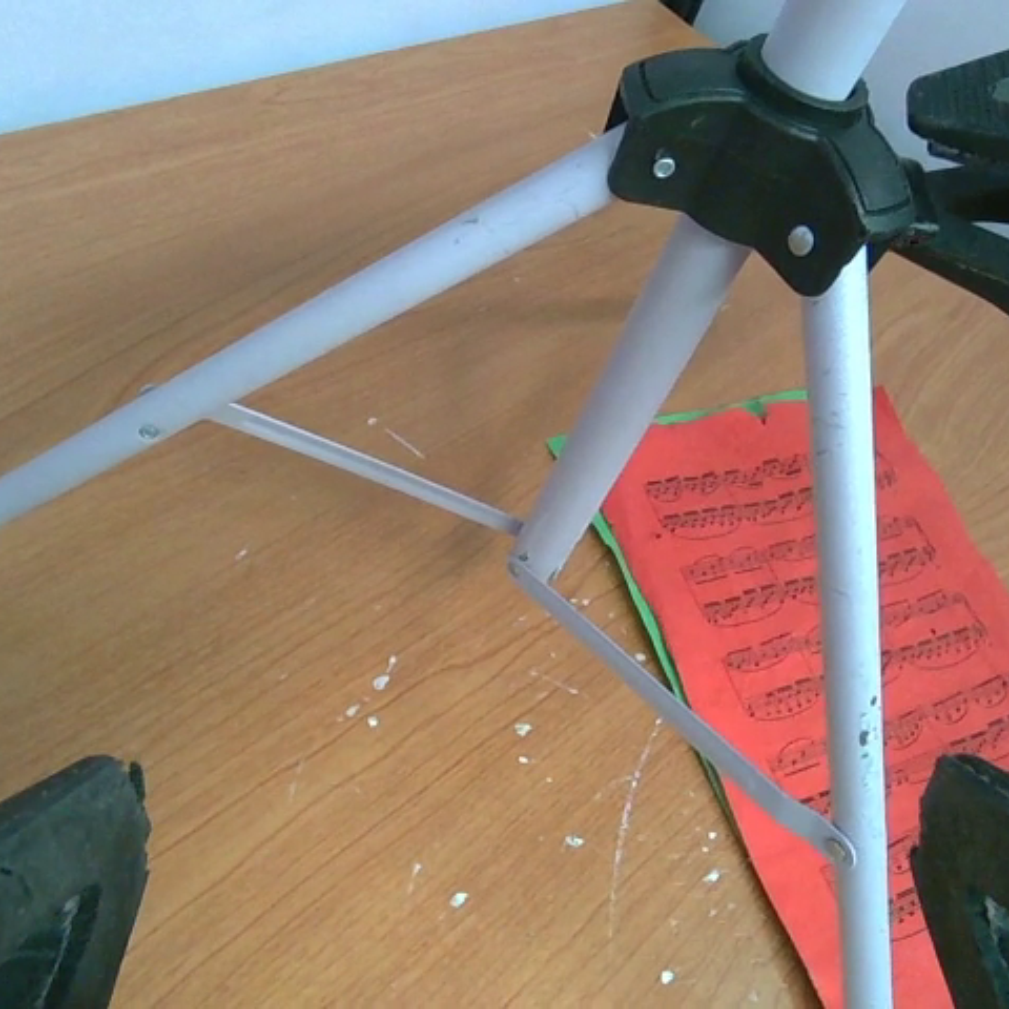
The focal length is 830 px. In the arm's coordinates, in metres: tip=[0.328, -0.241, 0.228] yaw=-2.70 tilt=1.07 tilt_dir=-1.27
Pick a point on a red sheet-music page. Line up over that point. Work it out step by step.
Red sheet-music page: at (707, 509)
Where the gripper would land: (359, 987)
Error right in the picture ≈ 0.147 m
Error up in the picture ≈ 0.212 m
Picture right, in the arm's axes = (cos(yaw), sin(yaw)) = (cos(-2.70), sin(-2.70)) = (-0.904, -0.427)
Picture up, in the arm's axes = (-sin(yaw), cos(yaw)) = (0.427, -0.904)
Move = error right × picture right + error up × picture up = 0.147 × (-0.904, -0.427) + 0.212 × (0.427, -0.904) = (-0.042, -0.254) m
Goal = tip + move = (0.328, -0.241) + (-0.042, -0.254) = (0.286, -0.495) m
Length of the move = √((-0.042)² + (-0.254)²) = 0.257 m
Already lined up (within 0.02 m)? 0.257 ≥ 0.02, so no
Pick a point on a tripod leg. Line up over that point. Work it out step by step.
Tripod leg: at (568, 190)
Where the gripper would land: (359, 987)
Error right in the picture ≈ 0.011 m
Error up in the picture ≈ 0.132 m
Picture right, in the arm's axes = (cos(yaw), sin(yaw)) = (cos(-2.70), sin(-2.70)) = (-0.904, -0.427)
Picture up, in the arm's axes = (-sin(yaw), cos(yaw)) = (0.427, -0.904)
Move = error right × picture right + error up × picture up = 0.011 × (-0.904, -0.427) + 0.132 × (0.427, -0.904) = (0.046, -0.124) m
Goal = tip + move = (0.328, -0.241) + (0.046, -0.124) = (0.374, -0.365) m
Length of the move = √(0.046² + (-0.124)²) = 0.132 m
Already lined up (within 0.02 m)? 0.132 ≥ 0.02, so no
